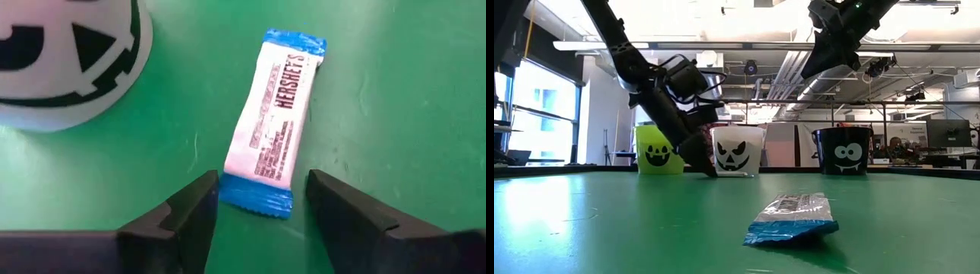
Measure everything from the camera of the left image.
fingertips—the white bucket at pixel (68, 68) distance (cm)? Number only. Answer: 9.8
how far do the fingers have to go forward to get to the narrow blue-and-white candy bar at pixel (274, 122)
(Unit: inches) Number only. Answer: 0.3
